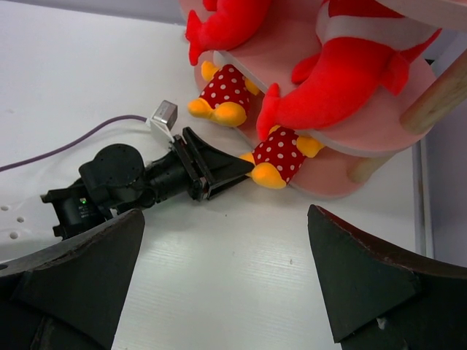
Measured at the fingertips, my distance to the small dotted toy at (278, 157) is 11.0 inches.
